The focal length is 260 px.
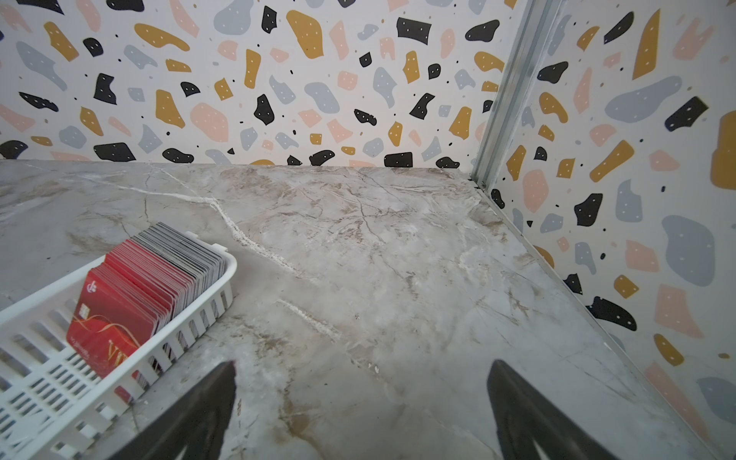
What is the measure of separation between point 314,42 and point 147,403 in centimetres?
42.9

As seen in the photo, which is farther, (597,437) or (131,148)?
(131,148)

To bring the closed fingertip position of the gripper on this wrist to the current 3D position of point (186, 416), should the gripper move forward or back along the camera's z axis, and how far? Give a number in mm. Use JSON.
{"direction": "back", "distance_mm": 26}

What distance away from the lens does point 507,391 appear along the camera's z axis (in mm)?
83

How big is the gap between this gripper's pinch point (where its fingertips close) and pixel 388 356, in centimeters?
12.3

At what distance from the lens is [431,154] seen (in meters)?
0.49

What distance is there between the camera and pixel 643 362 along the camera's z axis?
0.850ft

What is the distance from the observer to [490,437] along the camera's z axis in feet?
0.56

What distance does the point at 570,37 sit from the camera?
0.34 m

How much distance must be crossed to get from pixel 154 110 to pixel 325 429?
494 mm

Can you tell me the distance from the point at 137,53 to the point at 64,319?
0.36 metres

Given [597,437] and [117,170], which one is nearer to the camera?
[597,437]

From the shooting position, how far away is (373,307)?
0.24m

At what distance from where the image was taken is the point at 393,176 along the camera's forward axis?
0.45m

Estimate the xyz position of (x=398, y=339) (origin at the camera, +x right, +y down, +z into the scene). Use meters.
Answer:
(0.030, 0.088, 0.220)

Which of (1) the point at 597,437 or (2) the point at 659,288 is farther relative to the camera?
(2) the point at 659,288

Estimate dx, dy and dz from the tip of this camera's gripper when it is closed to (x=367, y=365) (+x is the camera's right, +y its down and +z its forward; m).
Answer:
(0.003, 0.049, 0.106)

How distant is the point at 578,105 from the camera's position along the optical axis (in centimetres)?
32.8

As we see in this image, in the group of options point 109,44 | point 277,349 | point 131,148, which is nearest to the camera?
point 277,349

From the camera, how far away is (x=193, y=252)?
0.685 ft

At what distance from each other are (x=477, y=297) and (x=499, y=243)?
0.10 meters

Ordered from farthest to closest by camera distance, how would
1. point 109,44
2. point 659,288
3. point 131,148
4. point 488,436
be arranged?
point 131,148 → point 109,44 → point 659,288 → point 488,436

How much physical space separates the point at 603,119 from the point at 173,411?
433mm

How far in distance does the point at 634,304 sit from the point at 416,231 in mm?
234

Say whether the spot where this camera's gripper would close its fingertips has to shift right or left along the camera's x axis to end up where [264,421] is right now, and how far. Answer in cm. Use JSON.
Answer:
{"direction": "left", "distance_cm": 6.5}

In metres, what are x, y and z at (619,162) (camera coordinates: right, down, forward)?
(0.282, -0.068, 0.282)

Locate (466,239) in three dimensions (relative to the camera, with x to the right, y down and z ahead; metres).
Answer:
(0.133, 0.012, 0.331)
